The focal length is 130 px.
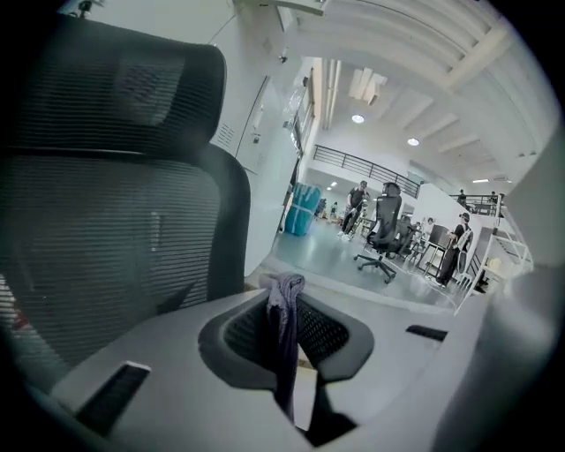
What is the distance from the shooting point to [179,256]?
0.500ft

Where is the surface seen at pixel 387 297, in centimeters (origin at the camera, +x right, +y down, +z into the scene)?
(112.6, 77.3, 110.4)

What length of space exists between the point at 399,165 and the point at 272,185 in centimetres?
792.9

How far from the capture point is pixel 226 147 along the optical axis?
1.363 feet

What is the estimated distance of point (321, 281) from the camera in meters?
1.245

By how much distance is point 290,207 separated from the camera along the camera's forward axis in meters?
2.397

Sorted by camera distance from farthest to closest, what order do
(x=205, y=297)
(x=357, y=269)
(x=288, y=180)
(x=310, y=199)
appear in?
(x=310, y=199)
(x=357, y=269)
(x=288, y=180)
(x=205, y=297)

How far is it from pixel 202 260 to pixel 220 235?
47mm

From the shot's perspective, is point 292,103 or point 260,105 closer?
point 260,105

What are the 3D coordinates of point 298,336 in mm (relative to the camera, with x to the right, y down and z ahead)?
(14, 90, 89)

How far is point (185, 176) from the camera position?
15.6 cm

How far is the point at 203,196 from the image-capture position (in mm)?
180

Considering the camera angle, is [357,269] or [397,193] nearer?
[397,193]

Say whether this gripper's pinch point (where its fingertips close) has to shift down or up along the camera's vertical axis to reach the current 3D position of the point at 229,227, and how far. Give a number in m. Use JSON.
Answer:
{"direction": "up", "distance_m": 0.048}

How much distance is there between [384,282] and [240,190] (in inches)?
79.18

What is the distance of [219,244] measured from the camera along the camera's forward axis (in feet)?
0.638

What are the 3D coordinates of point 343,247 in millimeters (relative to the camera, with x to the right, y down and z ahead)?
(1254, 472, 2551)

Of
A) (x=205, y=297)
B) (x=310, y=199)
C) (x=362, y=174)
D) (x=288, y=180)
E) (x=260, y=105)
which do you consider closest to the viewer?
(x=205, y=297)

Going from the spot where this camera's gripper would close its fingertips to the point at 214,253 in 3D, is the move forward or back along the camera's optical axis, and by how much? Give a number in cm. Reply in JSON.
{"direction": "forward", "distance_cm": 7.8}

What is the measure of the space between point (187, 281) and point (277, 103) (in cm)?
87.8

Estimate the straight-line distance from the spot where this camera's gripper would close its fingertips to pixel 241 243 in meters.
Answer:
0.125

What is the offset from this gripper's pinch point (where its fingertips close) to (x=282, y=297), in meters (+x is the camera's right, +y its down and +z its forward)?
(-0.007, 0.004, -0.014)

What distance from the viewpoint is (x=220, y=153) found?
18.2 centimetres

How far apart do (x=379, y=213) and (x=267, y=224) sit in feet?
5.287

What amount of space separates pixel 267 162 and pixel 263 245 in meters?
0.657

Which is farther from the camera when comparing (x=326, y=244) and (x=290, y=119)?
(x=326, y=244)

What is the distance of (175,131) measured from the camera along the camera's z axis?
97 millimetres
